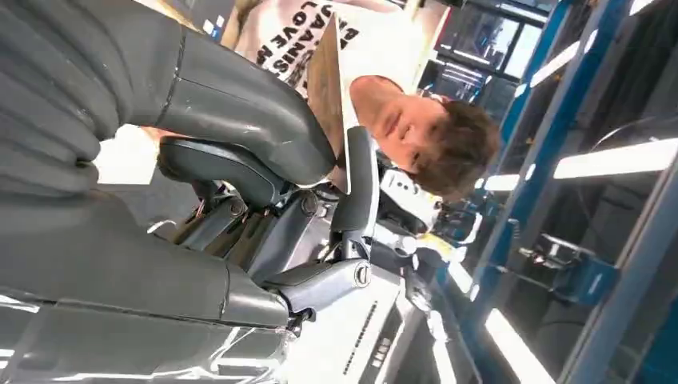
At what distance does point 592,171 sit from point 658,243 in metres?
1.13

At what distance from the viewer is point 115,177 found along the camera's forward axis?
54.2 cm

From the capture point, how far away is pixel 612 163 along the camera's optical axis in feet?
8.57

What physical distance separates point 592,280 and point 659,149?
1.11 metres

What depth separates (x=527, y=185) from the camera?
4.11 metres

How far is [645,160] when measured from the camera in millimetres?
2279

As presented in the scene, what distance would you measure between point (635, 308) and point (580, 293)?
38.7 cm

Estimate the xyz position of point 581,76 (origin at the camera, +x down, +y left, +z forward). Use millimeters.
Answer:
(-1350, -2771, 3914)

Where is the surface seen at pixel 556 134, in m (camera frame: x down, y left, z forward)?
(-0.715, -2.574, 4.059)

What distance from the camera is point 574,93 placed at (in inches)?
155.67

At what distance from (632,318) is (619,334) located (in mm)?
118

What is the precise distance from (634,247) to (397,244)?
1.31 meters

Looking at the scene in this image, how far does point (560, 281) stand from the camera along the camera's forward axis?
6.372 ft

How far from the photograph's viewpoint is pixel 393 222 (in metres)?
2.12

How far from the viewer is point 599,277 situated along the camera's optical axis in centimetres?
178.2

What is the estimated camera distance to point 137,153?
1.849 ft

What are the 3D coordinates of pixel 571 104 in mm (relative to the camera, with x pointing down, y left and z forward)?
(-1047, -2698, 3986)
